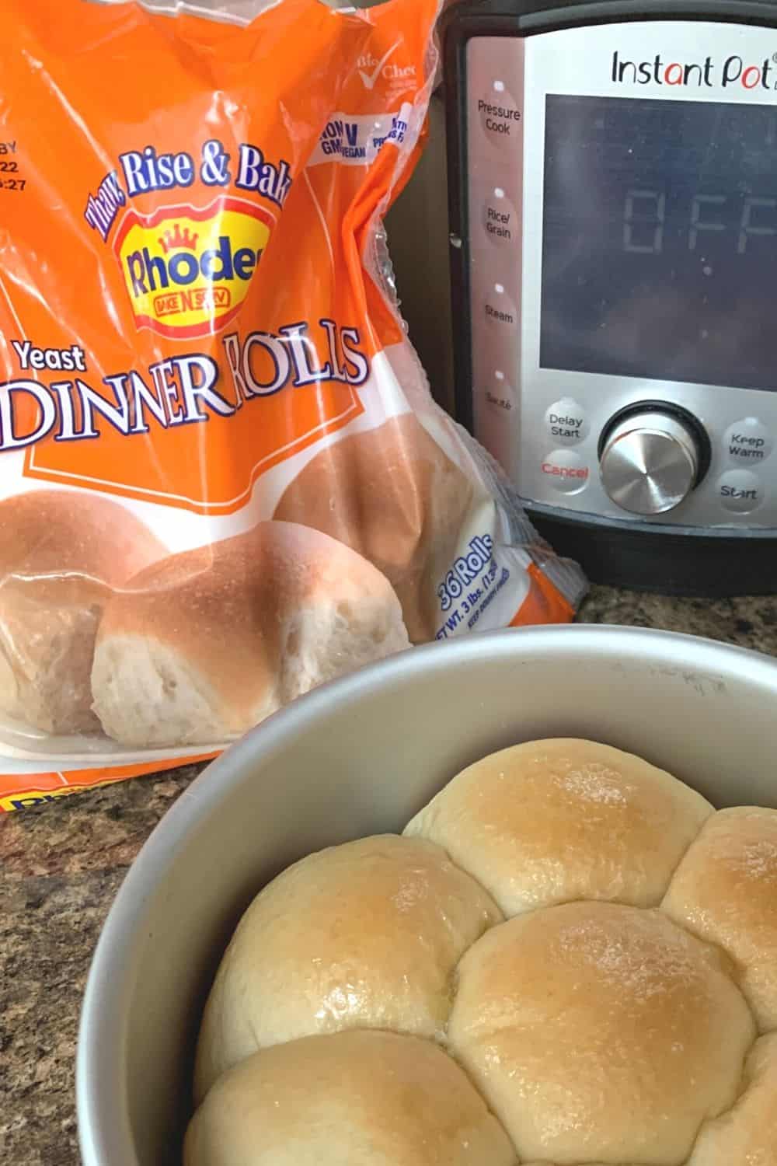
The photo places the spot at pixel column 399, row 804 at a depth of 42.8 cm.
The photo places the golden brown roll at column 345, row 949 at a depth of 36.9 cm.
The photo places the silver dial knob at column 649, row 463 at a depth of 46.4 cm.
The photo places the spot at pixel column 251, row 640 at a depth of 46.2 cm.
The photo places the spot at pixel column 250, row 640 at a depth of 46.2 cm.
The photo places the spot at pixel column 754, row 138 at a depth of 41.8 cm.
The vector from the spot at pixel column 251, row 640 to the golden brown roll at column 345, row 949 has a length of 12.2 cm.
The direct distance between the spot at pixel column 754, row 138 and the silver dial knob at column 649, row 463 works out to 10.0 cm.
